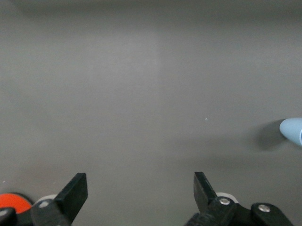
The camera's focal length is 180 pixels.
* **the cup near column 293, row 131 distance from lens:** 471 millimeters.
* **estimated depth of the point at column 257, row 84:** 530 millimeters.
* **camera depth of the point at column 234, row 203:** 102 millimeters.
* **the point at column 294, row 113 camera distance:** 532 millimeters.
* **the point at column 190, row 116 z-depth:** 557 millimeters.
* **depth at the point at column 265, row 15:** 504 millimeters.
